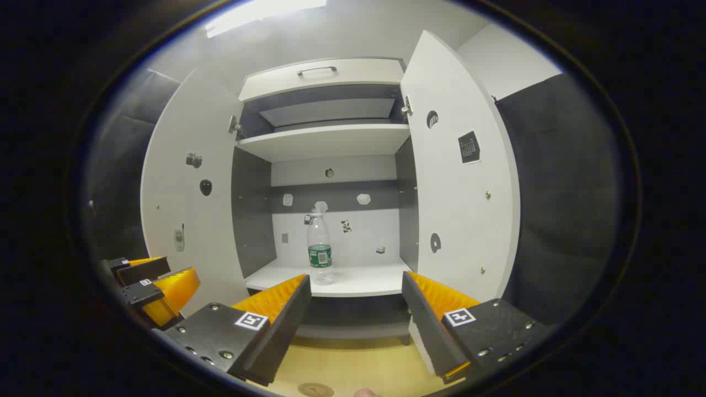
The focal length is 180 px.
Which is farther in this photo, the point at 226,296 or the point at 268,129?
the point at 268,129

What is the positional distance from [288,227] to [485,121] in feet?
2.155

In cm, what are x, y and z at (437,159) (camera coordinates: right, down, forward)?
(15.0, -8.8, 27.9)

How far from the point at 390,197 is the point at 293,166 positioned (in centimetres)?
38.8

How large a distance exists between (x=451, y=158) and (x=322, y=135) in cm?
32.8

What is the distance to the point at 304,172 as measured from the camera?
63.1 centimetres

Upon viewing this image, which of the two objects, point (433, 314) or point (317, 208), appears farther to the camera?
point (317, 208)

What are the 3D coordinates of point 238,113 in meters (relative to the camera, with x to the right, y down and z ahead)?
(-0.326, -0.289, 0.358)

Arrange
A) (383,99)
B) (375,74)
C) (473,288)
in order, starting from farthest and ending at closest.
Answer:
(383,99) > (375,74) > (473,288)

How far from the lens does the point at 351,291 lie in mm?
363

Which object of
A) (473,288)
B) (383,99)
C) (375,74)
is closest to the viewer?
(473,288)

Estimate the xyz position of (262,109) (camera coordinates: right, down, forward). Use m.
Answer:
(-0.303, -0.354, 0.449)

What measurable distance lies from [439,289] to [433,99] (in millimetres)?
324

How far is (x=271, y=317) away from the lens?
7.3 cm

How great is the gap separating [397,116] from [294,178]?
1.468ft

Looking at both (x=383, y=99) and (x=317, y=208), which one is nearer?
(x=383, y=99)

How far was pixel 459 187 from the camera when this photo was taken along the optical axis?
0.218 metres

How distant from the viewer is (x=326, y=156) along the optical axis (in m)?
0.622

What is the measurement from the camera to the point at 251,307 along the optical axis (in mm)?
78

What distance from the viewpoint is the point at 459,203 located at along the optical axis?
0.220 metres

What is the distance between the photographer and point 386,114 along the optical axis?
2.004 feet

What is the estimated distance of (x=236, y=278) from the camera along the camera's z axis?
34.1 centimetres

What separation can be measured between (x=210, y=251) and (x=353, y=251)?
46.5 centimetres
